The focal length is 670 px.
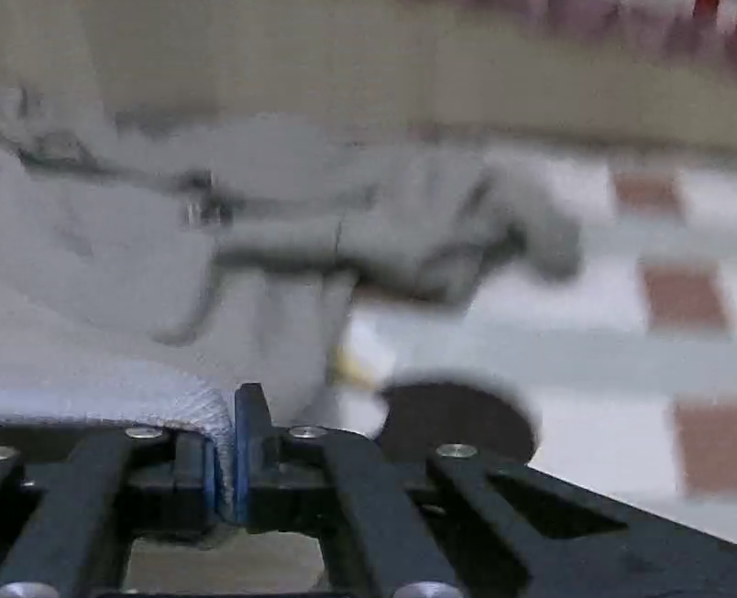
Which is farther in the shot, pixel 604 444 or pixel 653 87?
pixel 653 87

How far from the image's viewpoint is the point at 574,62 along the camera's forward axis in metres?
0.57

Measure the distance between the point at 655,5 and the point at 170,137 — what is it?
483 mm

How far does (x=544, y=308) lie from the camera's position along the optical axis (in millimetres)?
469

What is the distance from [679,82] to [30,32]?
0.66 m

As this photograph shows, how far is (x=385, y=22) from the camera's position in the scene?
22.70 inches

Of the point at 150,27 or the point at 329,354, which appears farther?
the point at 150,27

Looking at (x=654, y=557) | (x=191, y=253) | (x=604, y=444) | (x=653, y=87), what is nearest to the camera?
(x=654, y=557)

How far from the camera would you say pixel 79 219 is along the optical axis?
53.0cm

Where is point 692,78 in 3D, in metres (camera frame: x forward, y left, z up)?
(0.564, -0.313, 0.194)

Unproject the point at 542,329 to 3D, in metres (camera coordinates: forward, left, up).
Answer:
(0.455, -0.119, -0.022)

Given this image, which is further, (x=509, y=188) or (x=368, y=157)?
(x=368, y=157)

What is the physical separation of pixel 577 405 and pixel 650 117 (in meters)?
0.34

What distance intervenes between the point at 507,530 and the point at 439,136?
23.58 inches

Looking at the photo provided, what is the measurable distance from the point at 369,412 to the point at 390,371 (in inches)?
1.41

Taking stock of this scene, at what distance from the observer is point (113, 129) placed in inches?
26.16

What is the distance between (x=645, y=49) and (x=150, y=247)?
1.475ft

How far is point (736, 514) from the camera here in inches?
13.28

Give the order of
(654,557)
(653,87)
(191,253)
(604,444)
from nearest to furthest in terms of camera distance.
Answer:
(654,557) < (604,444) < (191,253) < (653,87)

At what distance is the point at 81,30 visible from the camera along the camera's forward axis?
615 mm

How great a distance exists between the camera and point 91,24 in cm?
61.0

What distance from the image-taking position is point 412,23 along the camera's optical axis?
0.57m

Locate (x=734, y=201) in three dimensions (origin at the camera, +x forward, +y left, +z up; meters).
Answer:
(0.568, -0.348, 0.081)
